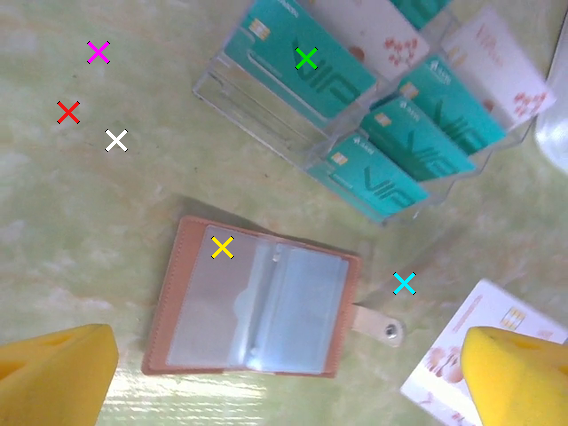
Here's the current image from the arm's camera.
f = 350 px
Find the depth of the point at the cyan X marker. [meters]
0.331
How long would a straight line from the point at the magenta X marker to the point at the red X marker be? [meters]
0.042
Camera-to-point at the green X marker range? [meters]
0.215
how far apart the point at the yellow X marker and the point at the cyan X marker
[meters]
0.187
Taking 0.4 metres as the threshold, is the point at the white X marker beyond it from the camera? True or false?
false
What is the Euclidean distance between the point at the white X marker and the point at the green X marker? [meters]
0.131
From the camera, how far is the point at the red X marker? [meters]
0.209
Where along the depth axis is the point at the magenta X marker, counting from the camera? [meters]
0.214
